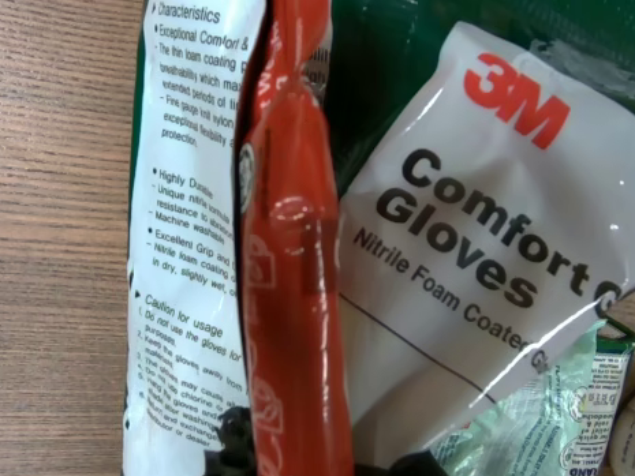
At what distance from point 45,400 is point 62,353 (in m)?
0.02

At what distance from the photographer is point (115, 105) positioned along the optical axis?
0.487 ft

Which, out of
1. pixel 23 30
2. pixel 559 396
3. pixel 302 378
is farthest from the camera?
pixel 559 396

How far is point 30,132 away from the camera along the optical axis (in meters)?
0.14

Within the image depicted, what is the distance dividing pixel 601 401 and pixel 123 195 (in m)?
0.20

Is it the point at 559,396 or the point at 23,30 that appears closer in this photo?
the point at 23,30

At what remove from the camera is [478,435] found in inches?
6.36

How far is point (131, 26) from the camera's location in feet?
0.48

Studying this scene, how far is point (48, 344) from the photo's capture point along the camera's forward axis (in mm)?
157

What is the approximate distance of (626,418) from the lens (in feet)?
0.69

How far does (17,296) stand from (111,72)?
0.269 ft

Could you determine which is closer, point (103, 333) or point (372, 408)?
point (372, 408)

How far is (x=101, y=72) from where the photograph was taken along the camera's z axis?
0.15m

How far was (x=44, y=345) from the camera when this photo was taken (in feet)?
0.52

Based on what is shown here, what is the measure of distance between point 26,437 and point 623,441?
0.26 m

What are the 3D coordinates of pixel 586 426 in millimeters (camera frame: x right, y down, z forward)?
(110, 77, 175)

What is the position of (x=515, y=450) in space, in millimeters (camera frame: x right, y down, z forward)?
(75, 80, 163)

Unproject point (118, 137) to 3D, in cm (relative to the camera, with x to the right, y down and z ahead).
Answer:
(-6.7, -3.4, 15.0)

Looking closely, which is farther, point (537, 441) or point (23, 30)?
point (537, 441)

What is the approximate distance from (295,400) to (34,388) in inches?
5.50

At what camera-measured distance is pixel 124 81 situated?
148 millimetres

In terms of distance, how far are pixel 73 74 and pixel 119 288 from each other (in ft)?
0.24

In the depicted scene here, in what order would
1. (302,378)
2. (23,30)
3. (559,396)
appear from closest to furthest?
1. (302,378)
2. (23,30)
3. (559,396)
